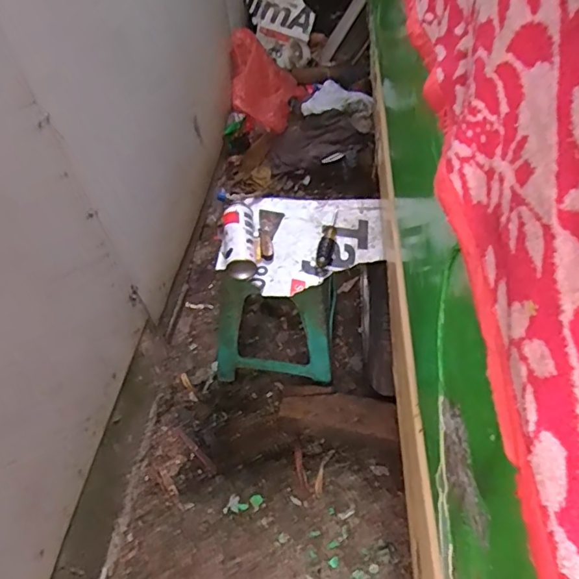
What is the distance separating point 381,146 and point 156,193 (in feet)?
1.876

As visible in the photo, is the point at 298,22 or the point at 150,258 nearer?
the point at 150,258

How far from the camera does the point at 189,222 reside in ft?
4.971

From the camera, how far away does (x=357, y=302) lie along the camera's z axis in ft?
5.163

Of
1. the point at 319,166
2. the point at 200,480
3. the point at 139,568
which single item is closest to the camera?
the point at 139,568

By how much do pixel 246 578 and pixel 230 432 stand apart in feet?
1.151

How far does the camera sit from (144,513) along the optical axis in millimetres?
1213

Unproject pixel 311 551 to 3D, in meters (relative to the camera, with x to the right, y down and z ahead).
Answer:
(0.052, 0.608, 1.150)

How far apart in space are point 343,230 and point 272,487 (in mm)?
663

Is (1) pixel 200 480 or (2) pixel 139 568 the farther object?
(1) pixel 200 480

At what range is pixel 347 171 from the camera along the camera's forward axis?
179.7 cm

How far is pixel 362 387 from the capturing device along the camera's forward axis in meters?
1.403

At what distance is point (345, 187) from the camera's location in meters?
1.820

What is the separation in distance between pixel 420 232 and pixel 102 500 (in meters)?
0.904

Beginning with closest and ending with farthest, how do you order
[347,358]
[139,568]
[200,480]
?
[139,568] < [200,480] < [347,358]

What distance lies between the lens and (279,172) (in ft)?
6.072

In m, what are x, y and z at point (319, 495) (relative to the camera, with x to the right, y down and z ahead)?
(0.074, 0.508, 1.221)

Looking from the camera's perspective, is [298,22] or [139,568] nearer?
[139,568]

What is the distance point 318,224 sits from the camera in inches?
44.38

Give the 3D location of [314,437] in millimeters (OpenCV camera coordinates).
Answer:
(65, 386, 1288)

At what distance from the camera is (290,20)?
2081 millimetres

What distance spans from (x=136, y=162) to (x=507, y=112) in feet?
3.027

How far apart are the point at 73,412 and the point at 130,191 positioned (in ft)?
1.613
